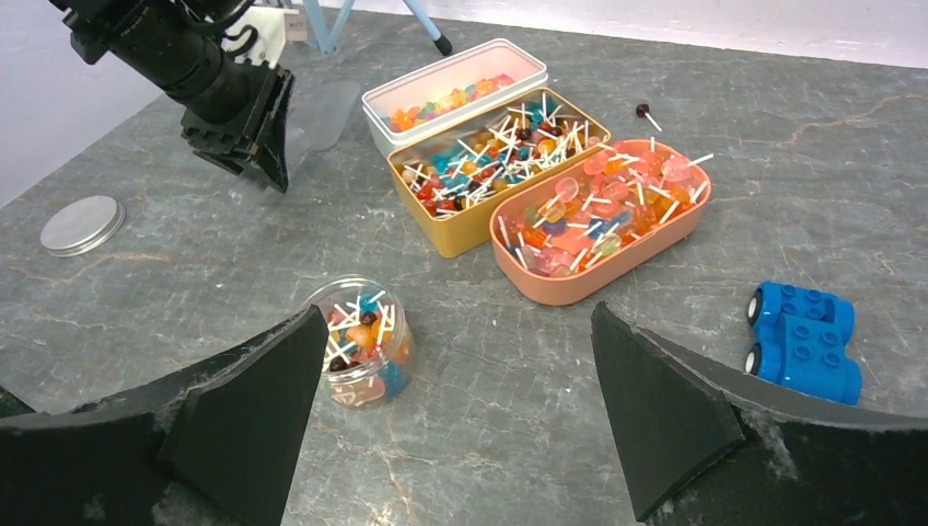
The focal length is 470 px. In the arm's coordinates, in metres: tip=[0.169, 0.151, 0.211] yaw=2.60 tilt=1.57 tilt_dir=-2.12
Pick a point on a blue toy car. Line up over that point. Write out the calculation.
Blue toy car: pixel (800, 318)
Going straight down, the gripper lands at: (502, 488)
Gap right in the picture ≈ 0.210 m
Gap up in the picture ≈ 0.090 m
Picture right, in the arm's axes = (cos(yaw), sin(yaw)) = (cos(2.60), sin(2.60)) = (-0.857, 0.516)
Picture up, in the arm's axes = (-sin(yaw), cos(yaw)) = (-0.516, -0.857)
Move = gap right · picture right + gap up · picture up = 0.210 · (-0.857, 0.516) + 0.090 · (-0.516, -0.857) = (-0.226, 0.031) m
New position = tip + move = (0.169, 0.151) + (-0.226, 0.031) = (-0.057, 0.182) m
Length of the move = √((-0.226)² + 0.031²) = 0.228 m
Lined up already (within 0.02 m)? 0.228 ≥ 0.02, so no
